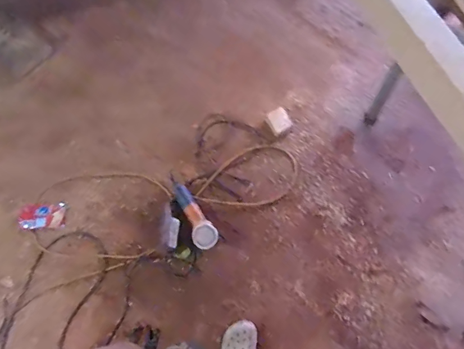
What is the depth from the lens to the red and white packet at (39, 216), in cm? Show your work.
Edges: (18, 218), (65, 215)
Physical size across the line of sight ~ 18.1 cm
Size in pixels = sqrt((65 - 18)**2 + (218 - 215)**2) = 47 px
Focal length ~ 390 px
Distance from the camera = focal length * physical size / size in pixels = 390 * 18.1 / 47 = 150.2 cm
